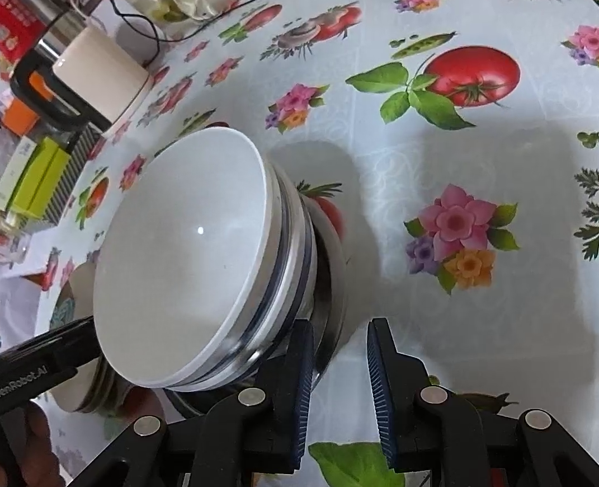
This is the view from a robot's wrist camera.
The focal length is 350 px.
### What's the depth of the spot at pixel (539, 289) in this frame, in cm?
12.5 cm.

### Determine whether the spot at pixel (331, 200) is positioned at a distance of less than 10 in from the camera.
Yes.

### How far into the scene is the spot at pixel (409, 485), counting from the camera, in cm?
12.0 cm.

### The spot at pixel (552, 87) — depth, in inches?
6.0 in.

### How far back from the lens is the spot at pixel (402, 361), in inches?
3.6 in.

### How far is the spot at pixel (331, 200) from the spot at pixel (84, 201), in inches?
17.9 in.

